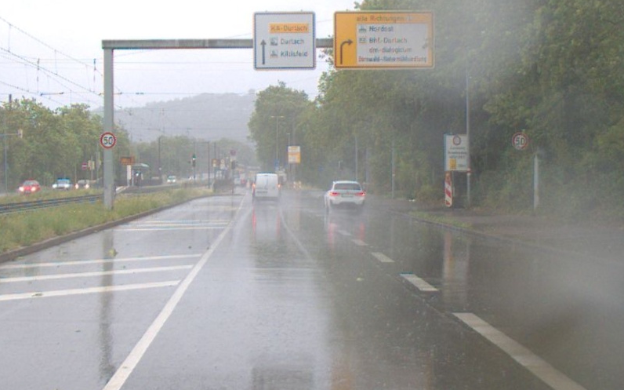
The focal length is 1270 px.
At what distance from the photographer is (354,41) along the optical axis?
1807 inches

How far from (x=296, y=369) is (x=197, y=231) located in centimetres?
600

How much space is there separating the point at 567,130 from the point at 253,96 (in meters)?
11.2

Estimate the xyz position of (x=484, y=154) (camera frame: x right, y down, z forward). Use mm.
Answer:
(7809, -1766, 57566)

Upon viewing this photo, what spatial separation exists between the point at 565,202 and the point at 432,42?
8321 mm

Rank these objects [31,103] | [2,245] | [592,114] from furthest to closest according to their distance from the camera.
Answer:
[592,114], [31,103], [2,245]

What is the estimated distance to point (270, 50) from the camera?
150ft

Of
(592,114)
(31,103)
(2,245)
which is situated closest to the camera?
(2,245)

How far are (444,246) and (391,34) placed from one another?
45.1 feet

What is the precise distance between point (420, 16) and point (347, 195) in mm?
13335

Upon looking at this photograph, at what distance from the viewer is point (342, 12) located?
150 feet

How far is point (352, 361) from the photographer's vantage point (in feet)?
151

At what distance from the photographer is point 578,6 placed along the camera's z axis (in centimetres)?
3455

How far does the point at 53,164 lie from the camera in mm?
45829

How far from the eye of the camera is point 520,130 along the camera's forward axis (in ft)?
153

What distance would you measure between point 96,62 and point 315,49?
792 cm

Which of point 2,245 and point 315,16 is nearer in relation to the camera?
point 2,245

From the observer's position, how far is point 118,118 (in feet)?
151

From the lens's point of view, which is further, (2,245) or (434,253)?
(434,253)

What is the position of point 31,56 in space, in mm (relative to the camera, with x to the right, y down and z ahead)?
(-10072, -4757, 45418)

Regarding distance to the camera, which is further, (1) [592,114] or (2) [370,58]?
(1) [592,114]

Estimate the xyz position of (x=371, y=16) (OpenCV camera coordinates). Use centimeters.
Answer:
(218, -615, 4587)

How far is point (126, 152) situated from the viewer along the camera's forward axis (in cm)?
4600
